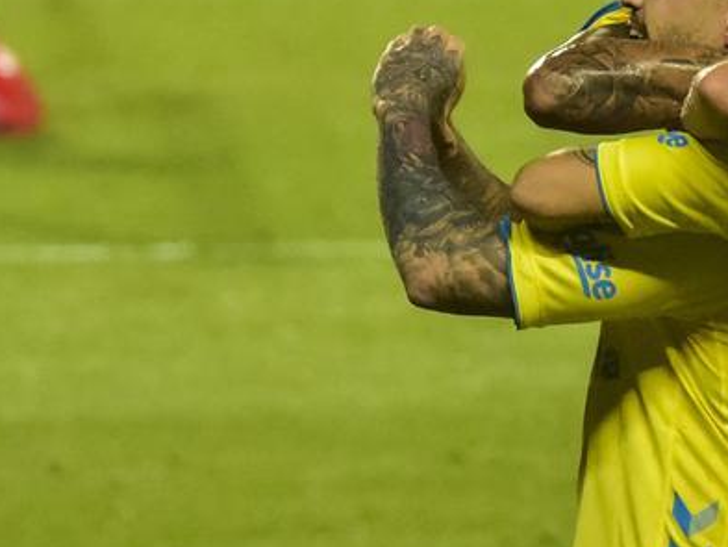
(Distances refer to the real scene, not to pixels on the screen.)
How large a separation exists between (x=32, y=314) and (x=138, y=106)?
298 inches

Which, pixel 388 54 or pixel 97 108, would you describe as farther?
pixel 97 108

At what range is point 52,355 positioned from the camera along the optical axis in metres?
24.2

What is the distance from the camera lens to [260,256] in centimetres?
2704

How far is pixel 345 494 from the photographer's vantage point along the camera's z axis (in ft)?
68.4

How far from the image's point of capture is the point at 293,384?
23327mm

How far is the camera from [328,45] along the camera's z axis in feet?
115

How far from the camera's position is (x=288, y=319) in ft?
82.3

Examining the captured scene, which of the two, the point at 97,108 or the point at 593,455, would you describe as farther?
the point at 97,108

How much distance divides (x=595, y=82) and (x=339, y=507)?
1014 cm

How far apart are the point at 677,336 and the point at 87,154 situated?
20.4 metres

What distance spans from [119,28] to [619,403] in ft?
85.0

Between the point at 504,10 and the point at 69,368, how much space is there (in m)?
12.7

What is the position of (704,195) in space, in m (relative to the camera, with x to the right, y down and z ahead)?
(0.48, -0.11, 10.10)

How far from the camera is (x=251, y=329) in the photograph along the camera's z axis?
81.5ft

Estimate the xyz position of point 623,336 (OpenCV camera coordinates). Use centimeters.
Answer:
(39, 10, 1088)

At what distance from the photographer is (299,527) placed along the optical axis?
20.2 meters

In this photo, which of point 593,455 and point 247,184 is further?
point 247,184

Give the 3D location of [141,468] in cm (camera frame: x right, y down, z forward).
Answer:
(-66, 58, 2141)

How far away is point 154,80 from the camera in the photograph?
111 ft

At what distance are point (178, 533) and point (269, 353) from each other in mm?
4164
